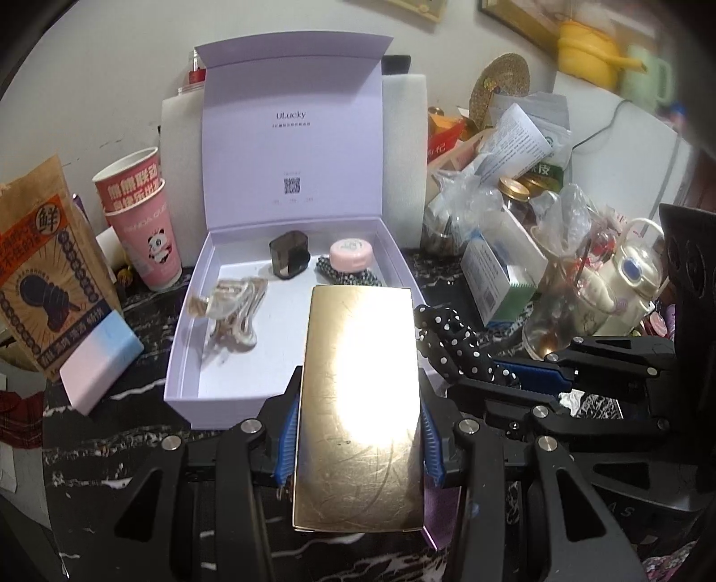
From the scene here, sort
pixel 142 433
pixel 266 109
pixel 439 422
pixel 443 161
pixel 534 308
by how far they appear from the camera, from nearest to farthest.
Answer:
pixel 439 422
pixel 142 433
pixel 266 109
pixel 534 308
pixel 443 161

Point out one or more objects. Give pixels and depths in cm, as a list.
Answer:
- lavender box (224, 358): 24.6 cm
- gold case (358, 403): 9.4 cm

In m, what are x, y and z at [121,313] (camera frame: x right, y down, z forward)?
(-0.298, 0.013, 0.253)

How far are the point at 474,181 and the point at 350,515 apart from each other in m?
0.344

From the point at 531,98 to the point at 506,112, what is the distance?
0.064 metres

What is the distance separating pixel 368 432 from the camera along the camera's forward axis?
0.290 ft

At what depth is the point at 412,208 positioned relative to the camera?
345 mm

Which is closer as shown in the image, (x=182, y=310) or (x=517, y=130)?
(x=182, y=310)

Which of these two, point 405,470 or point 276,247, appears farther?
point 276,247

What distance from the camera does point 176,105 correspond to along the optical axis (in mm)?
221

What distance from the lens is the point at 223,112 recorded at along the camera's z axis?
242 millimetres

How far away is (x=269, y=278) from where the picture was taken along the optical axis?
0.328 m

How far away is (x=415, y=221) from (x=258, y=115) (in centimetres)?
24.7

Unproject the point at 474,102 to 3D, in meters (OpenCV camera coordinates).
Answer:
(0.242, -0.410, 0.414)

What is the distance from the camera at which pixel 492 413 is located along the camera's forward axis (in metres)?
0.102

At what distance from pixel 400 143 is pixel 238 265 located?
0.866 feet

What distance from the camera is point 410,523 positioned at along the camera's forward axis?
7.1 centimetres

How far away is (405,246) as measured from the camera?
378 mm
